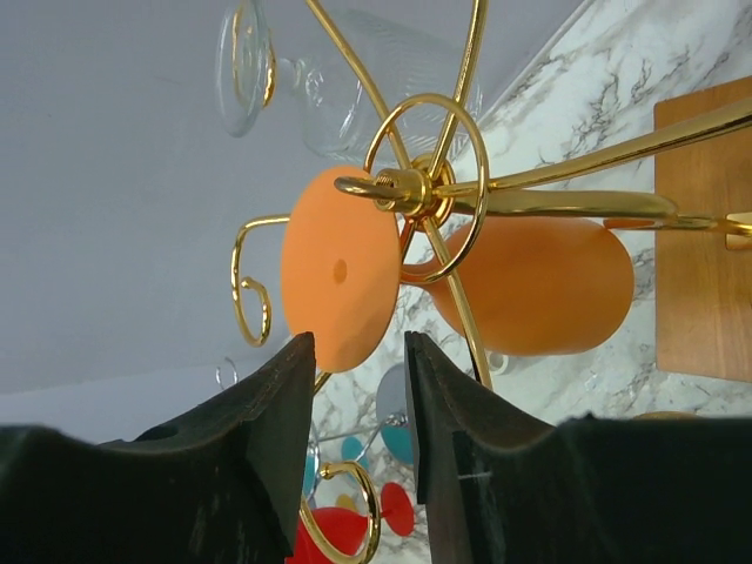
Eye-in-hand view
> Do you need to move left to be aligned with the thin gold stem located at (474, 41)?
no
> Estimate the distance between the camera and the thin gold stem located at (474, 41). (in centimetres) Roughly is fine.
12cm
